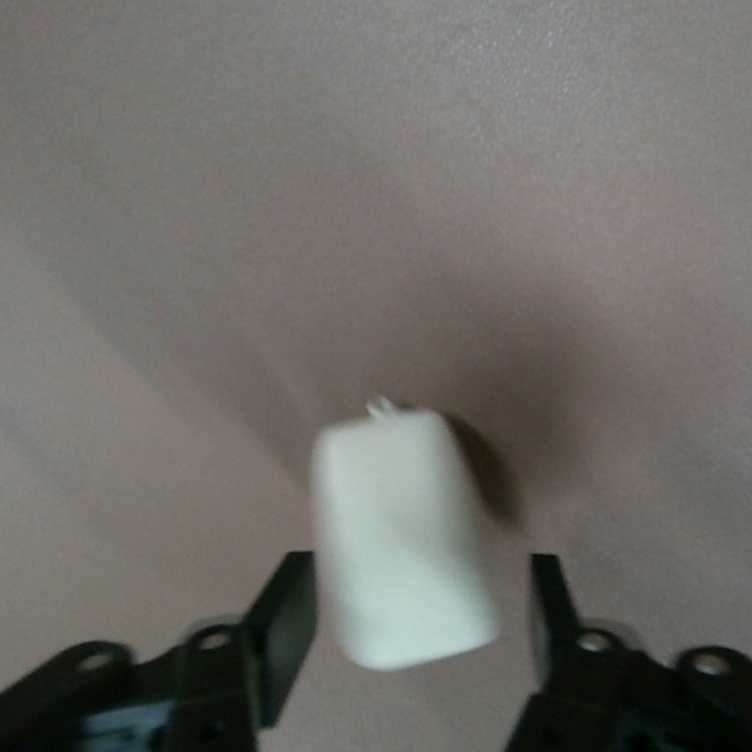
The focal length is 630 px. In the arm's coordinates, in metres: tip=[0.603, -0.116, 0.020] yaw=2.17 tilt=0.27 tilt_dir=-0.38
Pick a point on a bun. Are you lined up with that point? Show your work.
Bun: at (401, 537)
Going straight down, the gripper lands at: (420, 608)
Offset right in the picture ≈ -0.002 m
Offset up in the picture ≈ 0.023 m
Picture right, in the arm's axes = (cos(yaw), sin(yaw)) = (cos(2.17), sin(2.17)) = (-0.564, 0.826)
Picture up, in the arm's axes = (-sin(yaw), cos(yaw)) = (-0.826, -0.564)
Move = offset right × picture right + offset up × picture up = -0.002 × (-0.564, 0.826) + 0.023 × (-0.826, -0.564) = (-0.018, -0.015) m
Goal = tip + move = (0.603, -0.116) + (-0.018, -0.015) = (0.585, -0.131) m
Length of the move = √((-0.018)² + (-0.015)²) = 0.023 m
Lined up (within 0.02 m)? 0.023 ≥ 0.02, so no
